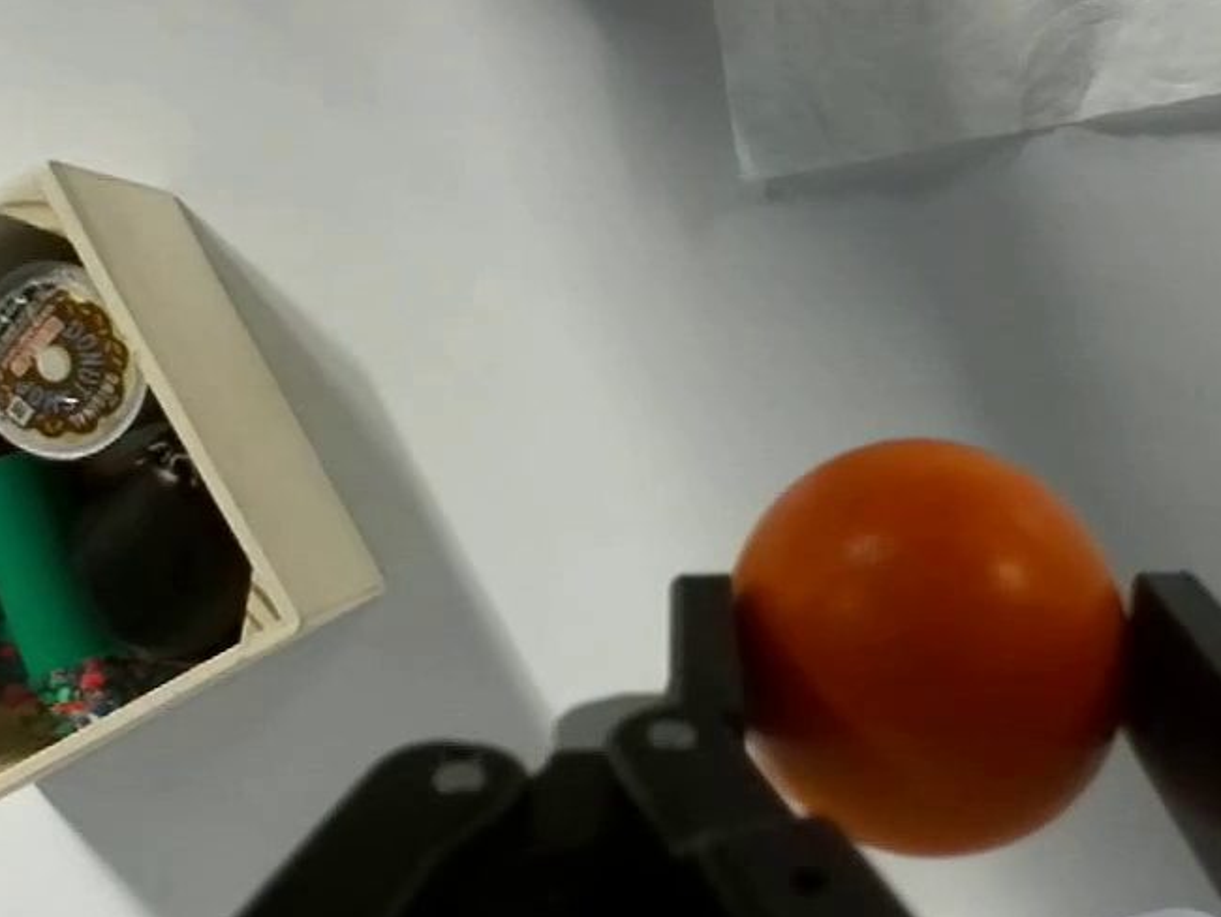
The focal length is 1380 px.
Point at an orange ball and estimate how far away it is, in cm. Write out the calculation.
Location: (930, 609)
Endpoints: (907, 439), (960, 851)
Size in pixels = sqrt((960 - 907)**2 + (851 - 439)**2) = 415 px
Real size ~ 4.8 cm
Distance = focal length * real size / size in pixels = 1380 * 4.8 / 415 = 16.0 cm
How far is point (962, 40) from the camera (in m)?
0.362
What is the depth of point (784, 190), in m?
0.373
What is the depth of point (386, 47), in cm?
38.4
